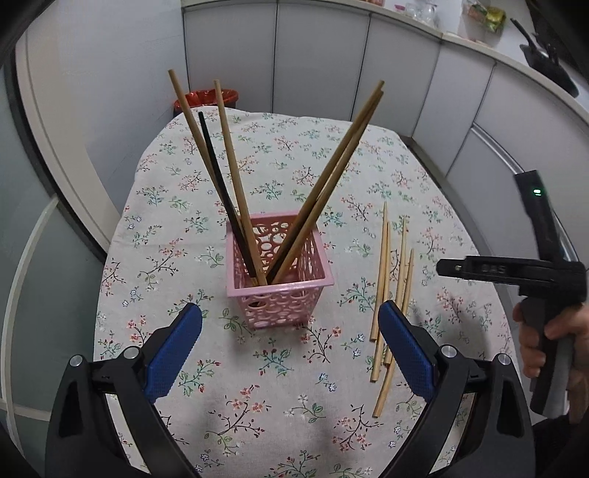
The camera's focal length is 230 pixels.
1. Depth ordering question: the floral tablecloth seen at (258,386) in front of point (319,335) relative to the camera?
Yes.
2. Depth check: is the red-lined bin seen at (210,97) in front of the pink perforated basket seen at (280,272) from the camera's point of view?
No.
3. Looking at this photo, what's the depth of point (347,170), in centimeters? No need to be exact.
42
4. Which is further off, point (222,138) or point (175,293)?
point (222,138)
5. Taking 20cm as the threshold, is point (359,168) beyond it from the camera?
Yes.
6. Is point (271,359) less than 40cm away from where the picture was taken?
Yes.
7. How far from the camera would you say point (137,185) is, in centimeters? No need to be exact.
32
